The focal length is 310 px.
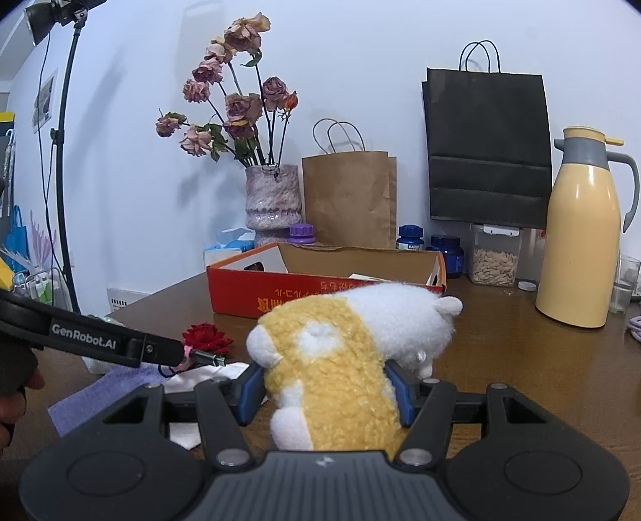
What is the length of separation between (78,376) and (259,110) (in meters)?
0.562

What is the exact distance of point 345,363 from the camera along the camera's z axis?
112 millimetres

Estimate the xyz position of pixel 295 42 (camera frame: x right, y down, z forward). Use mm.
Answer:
(-68, -589, 686)

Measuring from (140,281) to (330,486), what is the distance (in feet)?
4.022

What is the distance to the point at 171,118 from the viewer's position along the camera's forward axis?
25.84 inches

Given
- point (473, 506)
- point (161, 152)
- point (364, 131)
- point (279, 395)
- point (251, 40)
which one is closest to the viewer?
point (473, 506)

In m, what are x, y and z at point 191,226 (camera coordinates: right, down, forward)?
(-0.402, -0.113, 0.914)

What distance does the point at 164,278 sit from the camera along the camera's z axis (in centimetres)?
100.2

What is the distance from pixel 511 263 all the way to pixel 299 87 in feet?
2.127

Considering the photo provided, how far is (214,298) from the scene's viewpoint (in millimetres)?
440

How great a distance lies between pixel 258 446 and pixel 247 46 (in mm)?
588

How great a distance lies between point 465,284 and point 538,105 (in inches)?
15.89

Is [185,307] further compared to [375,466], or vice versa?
[185,307]

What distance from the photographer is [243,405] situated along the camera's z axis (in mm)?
90

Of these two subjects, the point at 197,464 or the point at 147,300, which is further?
the point at 147,300

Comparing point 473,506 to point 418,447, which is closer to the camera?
point 473,506

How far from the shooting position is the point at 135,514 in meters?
0.031

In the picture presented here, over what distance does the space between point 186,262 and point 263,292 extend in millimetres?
654

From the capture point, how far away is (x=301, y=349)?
4.60 inches

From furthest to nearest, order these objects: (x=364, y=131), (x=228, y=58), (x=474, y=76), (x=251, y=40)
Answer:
(x=364, y=131) → (x=228, y=58) → (x=474, y=76) → (x=251, y=40)

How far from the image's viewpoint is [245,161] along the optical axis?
2.261 ft

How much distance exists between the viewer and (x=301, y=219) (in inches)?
28.85

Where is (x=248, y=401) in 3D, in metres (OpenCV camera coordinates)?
(-0.024, 0.047, 0.095)
